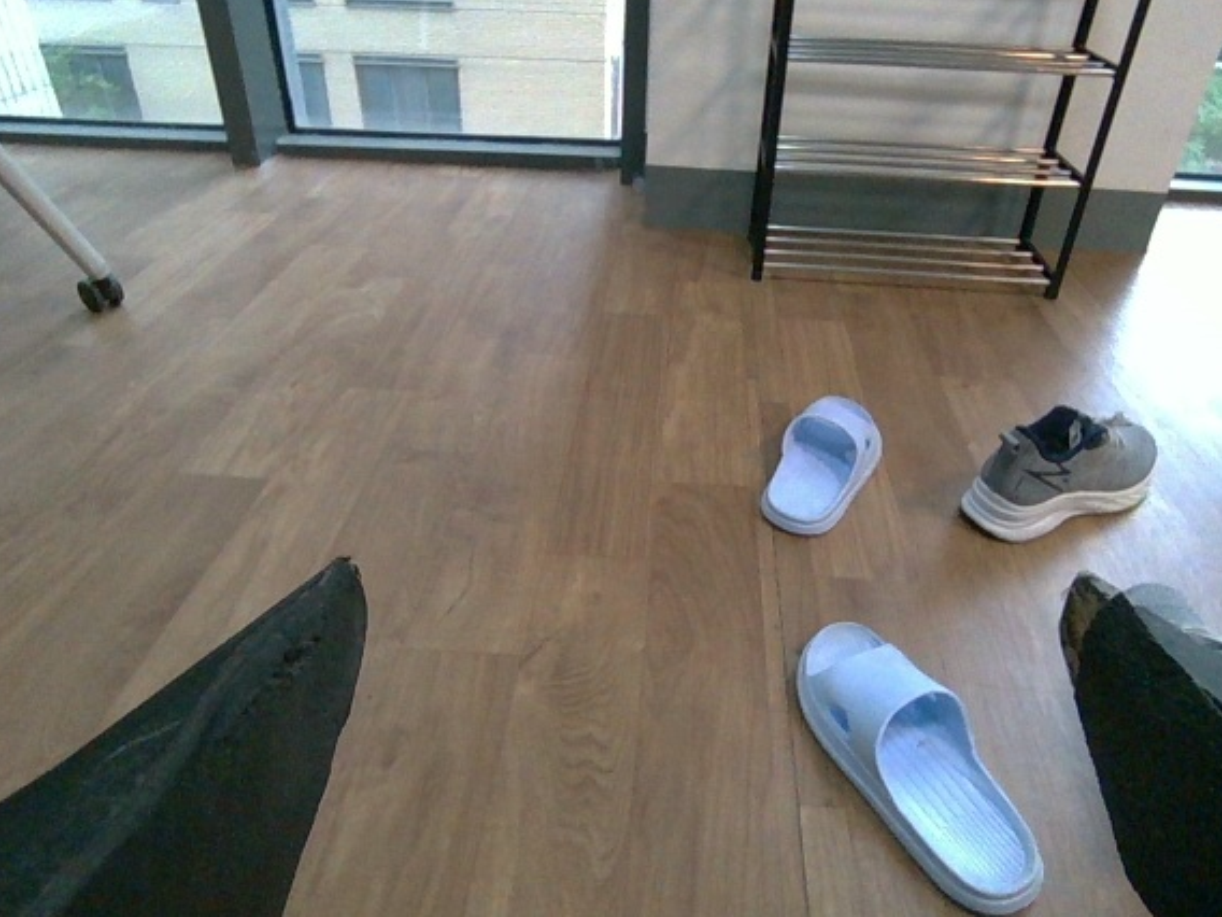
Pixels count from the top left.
[request] width of the gray knit sneaker at pixel x=1063, y=466? Round it.
[reply] 4 in
[request] Report the longest visible dimension of the gray knit sneaker at pixel x=1063, y=466. Round it.
[reply] 9 in
[request] Find the depth of the gray knit sneaker at pixel x=1063, y=466. Round it.
[reply] 34 in
